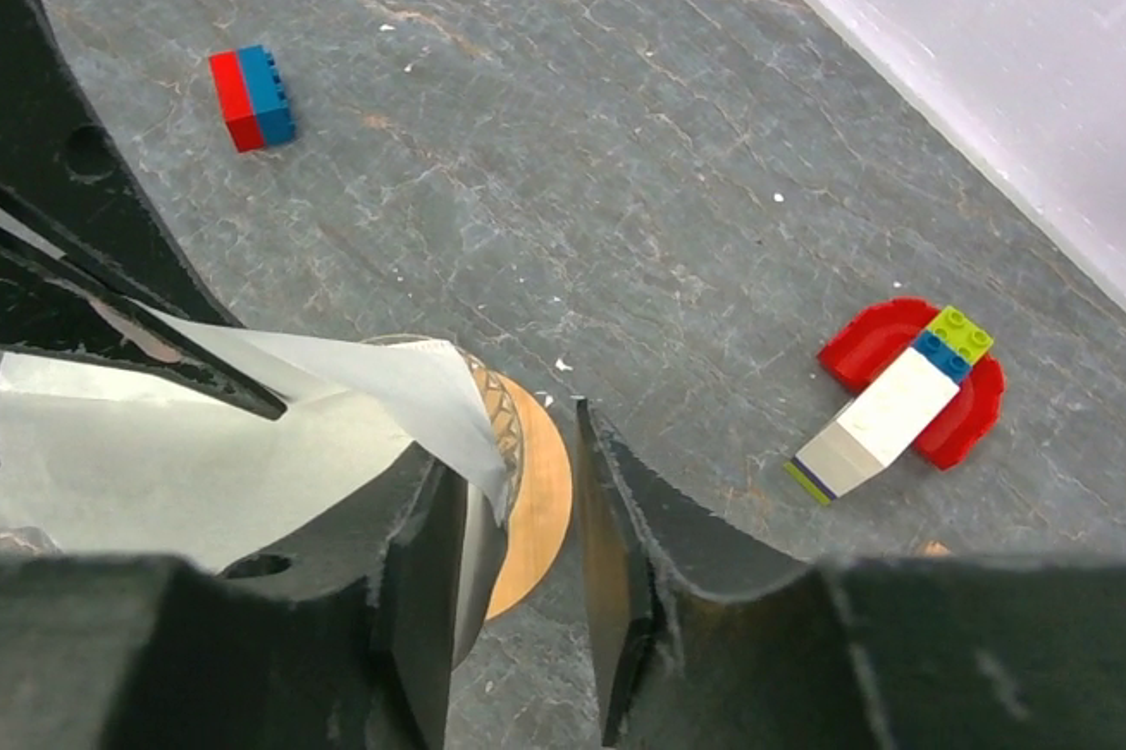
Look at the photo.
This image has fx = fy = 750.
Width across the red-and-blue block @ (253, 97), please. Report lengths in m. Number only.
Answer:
0.044
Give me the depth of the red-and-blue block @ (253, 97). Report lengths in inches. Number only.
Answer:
19.7
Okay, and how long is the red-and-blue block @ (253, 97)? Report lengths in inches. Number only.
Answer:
2.8
